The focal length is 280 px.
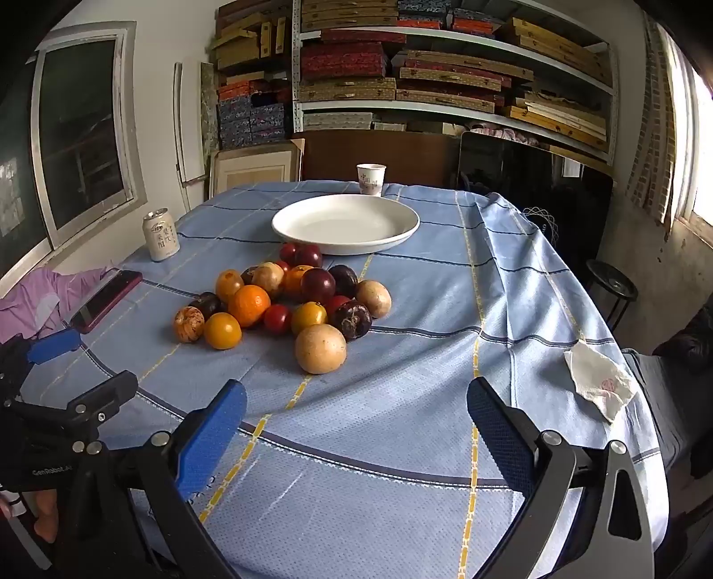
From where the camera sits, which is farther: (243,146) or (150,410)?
(243,146)

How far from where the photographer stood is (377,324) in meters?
0.30

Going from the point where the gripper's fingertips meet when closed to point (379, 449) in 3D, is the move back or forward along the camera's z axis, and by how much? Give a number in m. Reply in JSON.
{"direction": "forward", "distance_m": 0.047}

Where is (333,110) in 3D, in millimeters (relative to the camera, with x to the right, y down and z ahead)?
(-146, -1112, 1288)

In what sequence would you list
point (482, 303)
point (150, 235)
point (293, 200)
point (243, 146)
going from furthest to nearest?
1. point (243, 146)
2. point (293, 200)
3. point (150, 235)
4. point (482, 303)

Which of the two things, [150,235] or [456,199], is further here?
[456,199]

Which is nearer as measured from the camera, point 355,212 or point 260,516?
point 260,516

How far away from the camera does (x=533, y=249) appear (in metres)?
0.43

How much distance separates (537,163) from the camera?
1.05 metres

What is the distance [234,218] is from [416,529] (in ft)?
2.10

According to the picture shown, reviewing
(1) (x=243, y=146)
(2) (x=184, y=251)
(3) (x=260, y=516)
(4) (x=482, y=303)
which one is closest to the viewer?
(3) (x=260, y=516)

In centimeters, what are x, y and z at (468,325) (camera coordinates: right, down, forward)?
(12.0, 2.4, 28.3)

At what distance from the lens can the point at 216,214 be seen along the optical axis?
1.950 feet

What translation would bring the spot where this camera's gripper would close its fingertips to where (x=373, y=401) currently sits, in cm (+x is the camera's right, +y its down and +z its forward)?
(1.1, 4.0, 7.8)

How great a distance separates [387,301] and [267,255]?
0.759 feet

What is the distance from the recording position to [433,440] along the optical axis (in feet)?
0.60

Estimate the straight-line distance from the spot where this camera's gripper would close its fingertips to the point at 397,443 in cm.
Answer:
8.7

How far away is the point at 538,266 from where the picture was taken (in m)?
0.39

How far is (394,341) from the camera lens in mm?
275

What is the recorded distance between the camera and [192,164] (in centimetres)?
134.2

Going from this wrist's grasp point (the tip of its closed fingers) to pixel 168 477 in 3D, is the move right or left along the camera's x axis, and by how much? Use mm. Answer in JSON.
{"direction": "left", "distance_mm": 49}

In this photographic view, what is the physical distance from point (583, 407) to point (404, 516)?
0.671 feet

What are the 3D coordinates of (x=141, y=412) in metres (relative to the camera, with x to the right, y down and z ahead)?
(-0.194, 0.097, 0.174)

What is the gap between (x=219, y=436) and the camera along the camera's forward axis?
0.08 metres

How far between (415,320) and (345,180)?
1.35m

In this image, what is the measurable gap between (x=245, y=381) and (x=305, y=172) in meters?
1.50

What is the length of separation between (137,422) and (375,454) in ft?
0.68
